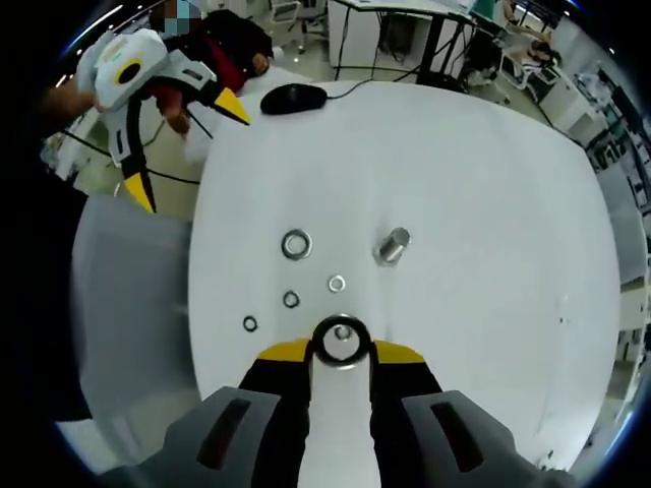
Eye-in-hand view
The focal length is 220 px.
dist the mouse at x=293, y=98 to pixel x=401, y=71? Roughly is fine. I get 171 cm.
From the camera, how far is the mouse at x=293, y=98? Roughly is fine. About 27 cm from the camera.
distance camera the dark washer at x=343, y=340
Roughly is fine. It's about 22 cm away.
Say the depth of pixel x=284, y=265. Roughly is fine. It's 24 cm away.
How far does pixel x=284, y=265 sit from the dark washer at x=343, y=340? Roughly is fine. Estimated: 10 cm.
From the camera, how far is pixel x=323, y=191? Roughly is fine. Close to 26 cm.
